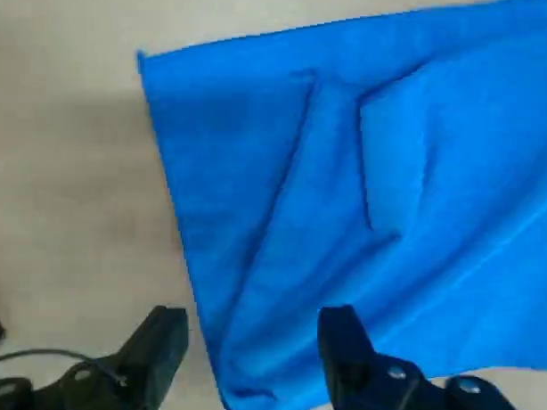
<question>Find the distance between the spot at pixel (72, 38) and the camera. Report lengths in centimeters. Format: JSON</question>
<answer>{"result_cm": 21.2}</answer>
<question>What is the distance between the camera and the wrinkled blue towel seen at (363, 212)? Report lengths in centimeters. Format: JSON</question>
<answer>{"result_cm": 27.0}</answer>
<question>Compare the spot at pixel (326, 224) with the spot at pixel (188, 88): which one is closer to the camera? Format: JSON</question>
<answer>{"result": "spot at pixel (188, 88)"}</answer>
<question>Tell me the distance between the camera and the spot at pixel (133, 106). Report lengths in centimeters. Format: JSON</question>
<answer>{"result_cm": 23.0}</answer>
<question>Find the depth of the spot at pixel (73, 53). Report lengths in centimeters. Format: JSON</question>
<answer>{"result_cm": 21.5}</answer>
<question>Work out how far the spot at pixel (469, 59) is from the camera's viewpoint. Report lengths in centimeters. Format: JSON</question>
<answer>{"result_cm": 23.4}</answer>
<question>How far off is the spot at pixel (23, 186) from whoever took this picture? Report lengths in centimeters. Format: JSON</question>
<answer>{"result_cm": 24.4}</answer>
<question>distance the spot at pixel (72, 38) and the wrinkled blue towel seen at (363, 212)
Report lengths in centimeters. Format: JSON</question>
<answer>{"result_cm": 23.1}</answer>
